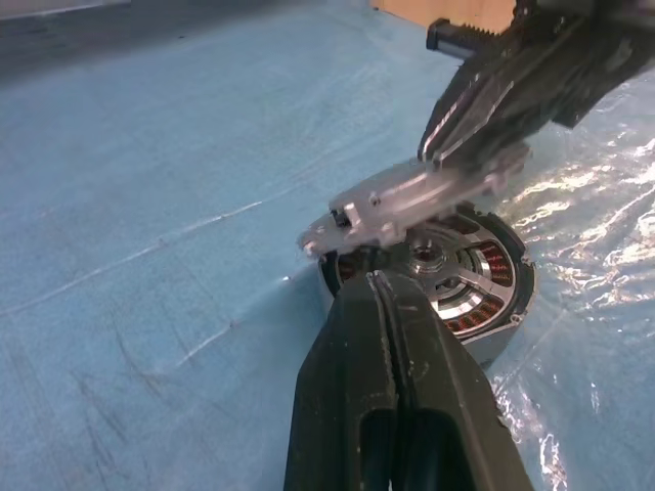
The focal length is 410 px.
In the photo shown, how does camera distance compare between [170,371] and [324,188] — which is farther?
[324,188]

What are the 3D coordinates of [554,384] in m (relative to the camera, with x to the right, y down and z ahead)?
(0.099, 0.058, 0.173)

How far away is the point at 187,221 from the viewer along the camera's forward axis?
23.8 centimetres

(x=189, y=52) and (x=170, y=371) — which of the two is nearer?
(x=170, y=371)

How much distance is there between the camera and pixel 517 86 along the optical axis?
0.12 metres

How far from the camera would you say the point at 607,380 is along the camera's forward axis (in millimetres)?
174

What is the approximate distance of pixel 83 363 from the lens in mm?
176

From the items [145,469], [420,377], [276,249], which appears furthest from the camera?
[276,249]

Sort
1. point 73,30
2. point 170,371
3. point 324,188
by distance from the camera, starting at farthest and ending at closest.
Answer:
point 73,30 > point 324,188 > point 170,371

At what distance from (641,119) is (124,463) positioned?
0.42m

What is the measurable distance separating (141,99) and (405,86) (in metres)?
0.23

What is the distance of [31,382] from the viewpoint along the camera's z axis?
0.17 metres

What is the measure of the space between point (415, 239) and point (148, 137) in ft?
0.75

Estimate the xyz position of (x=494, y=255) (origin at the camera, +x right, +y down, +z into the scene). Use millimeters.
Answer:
(71, 2, 170)

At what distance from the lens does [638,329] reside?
0.19 m

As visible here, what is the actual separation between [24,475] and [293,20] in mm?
486

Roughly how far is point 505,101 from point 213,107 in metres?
0.27

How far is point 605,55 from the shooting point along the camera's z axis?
129 mm

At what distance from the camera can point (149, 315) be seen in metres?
0.19

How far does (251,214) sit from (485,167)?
14.7 centimetres

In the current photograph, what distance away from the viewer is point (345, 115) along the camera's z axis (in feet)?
1.07

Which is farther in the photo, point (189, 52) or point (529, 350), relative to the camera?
point (189, 52)

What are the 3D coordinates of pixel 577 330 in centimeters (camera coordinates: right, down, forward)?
(12.1, 3.9, 19.1)
